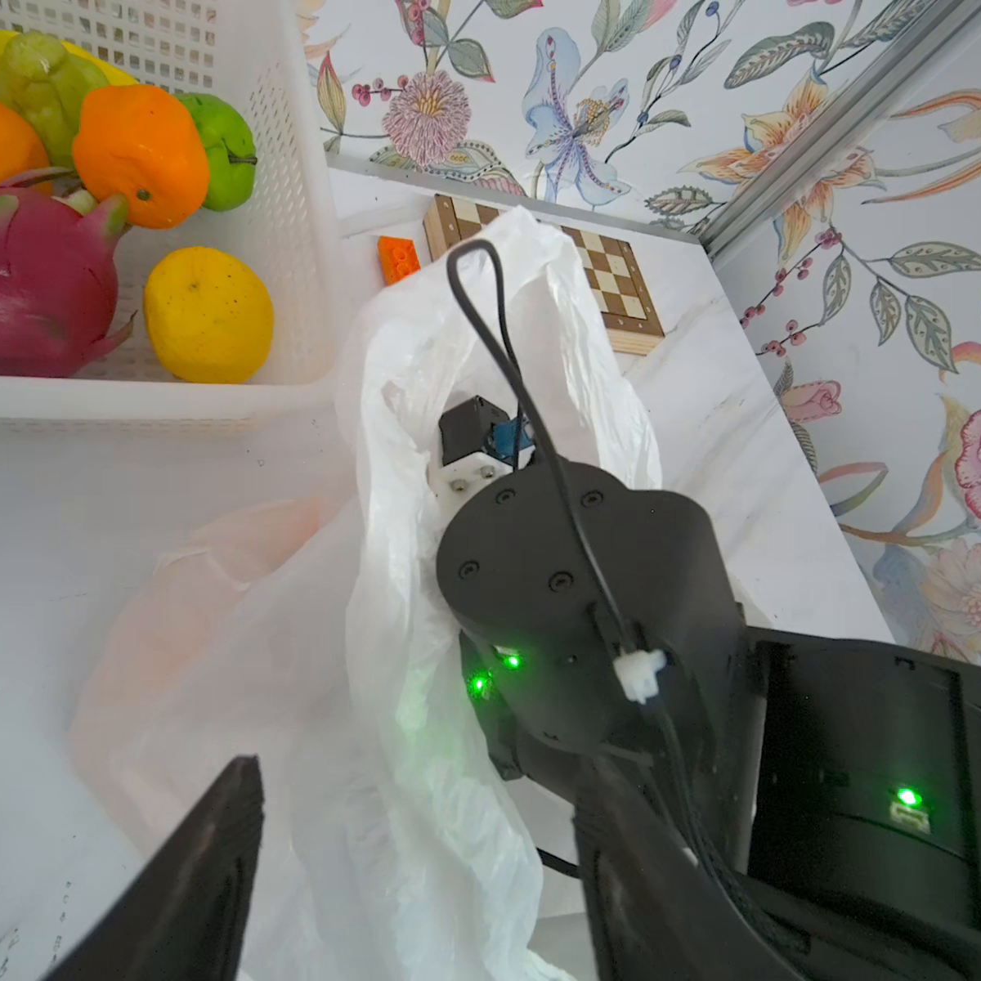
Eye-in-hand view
- Can you tell me how I should move the hand, sideways, vertically and forward or back, to get to the dragon fruit at (11, 291)? Roughly is fine.
- left: 19 centimeters, up: 4 centimeters, forward: 21 centimeters
- In the wrist image, what vertical offset does the yellow fruit at (207, 297) have from the end effector's pointing axis? Roughly is fine.
- up: 3 centimeters
- How much more forward travel do the fingers need to be level with the yellow fruit at (207, 297)? Roughly is fine.
- 26 centimeters
- Would you say the yellow fruit at (207, 297) is left or right of the gripper?
- left
